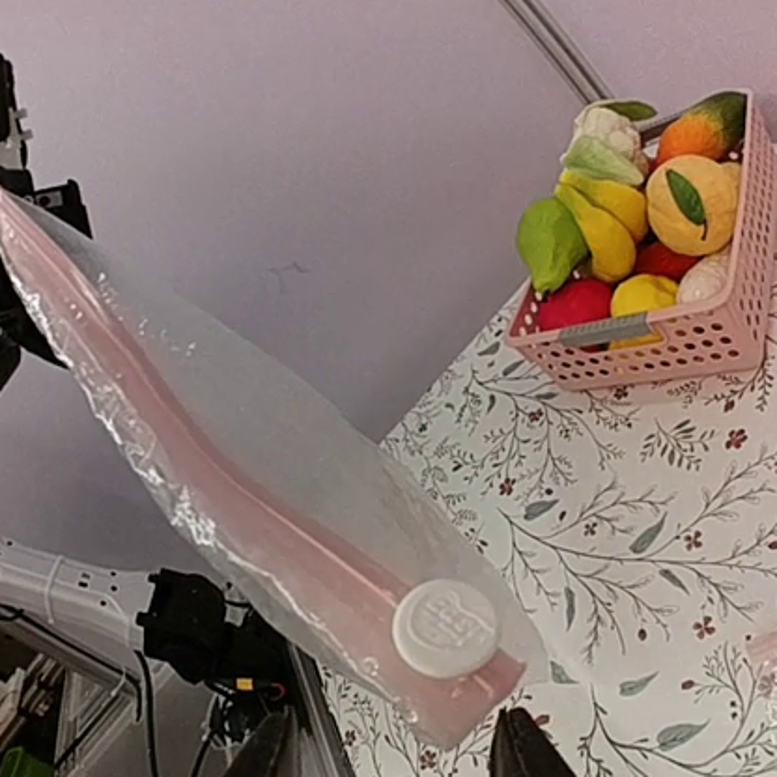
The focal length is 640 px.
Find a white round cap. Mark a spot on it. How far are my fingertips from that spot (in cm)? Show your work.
Where the fingertips would meet: at (394, 737), depth ~ 9.3 cm
White round cap: at (443, 624), depth ~ 8.8 cm
Ahead = object depth - fingertip depth = 8.8 - 9.3 = -0.5 cm
Right of the fingertips ~ 0.7 cm
Down from the fingertips ~ -2.2 cm
Distance = sqrt(ahead**2 + right**2 + down**2) = sqrt((-0.5)**2 + 0.7**2 + (-2.2)**2) = 2.4 cm
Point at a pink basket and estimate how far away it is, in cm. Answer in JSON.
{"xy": [680, 346], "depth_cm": 42.8}
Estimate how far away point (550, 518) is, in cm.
48.3
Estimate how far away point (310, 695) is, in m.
0.549
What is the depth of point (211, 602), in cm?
56.5
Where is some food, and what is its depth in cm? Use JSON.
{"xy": [628, 195], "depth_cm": 44.5}
